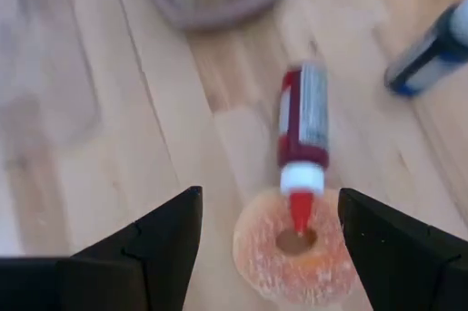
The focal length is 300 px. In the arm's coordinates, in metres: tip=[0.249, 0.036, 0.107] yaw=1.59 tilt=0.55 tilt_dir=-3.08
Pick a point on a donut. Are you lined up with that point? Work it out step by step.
Donut: pixel (297, 244)
Where the gripper would land: (262, 202)
Error right in the picture: about 0.023 m
Error up in the picture: about -0.027 m
Picture right, in the arm's axes = (cos(yaw), sin(yaw)) = (cos(1.59), sin(1.59)) = (-0.019, 1.000)
Picture up, in the arm's axes = (-sin(yaw), cos(yaw)) = (-1.000, -0.019)
Move = error right * picture right + error up * picture up = 0.023 * (-0.019, 1.000) + (-0.027) * (-1.000, -0.019) = (0.027, 0.024) m
Target = tip + move = (0.249, 0.036) + (0.027, 0.024) = (0.276, 0.060) m
Distance to move = sqrt(0.027^2 + 0.024^2) = 0.036 m
Lined up (within 0.02 m)? 0.036 >= 0.02, so no
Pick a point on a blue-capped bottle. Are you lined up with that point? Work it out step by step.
Blue-capped bottle: pixel (448, 39)
Where the gripper would land: (262, 202)
Error right in the picture: about 0.111 m
Error up in the picture: about 0.096 m
Picture right, in the arm's axes = (cos(yaw), sin(yaw)) = (cos(1.59), sin(1.59)) = (-0.019, 1.000)
Picture up, in the arm's axes = (-sin(yaw), cos(yaw)) = (-1.000, -0.019)
Move = error right * picture right + error up * picture up = 0.111 * (-0.019, 1.000) + 0.096 * (-1.000, -0.019) = (-0.098, 0.109) m
Target = tip + move = (0.249, 0.036) + (-0.098, 0.109) = (0.151, 0.145) m
Distance to move = sqrt((-0.098)^2 + 0.109^2) = 0.147 m
Lined up (within 0.02 m)? 0.147 >= 0.02, so no
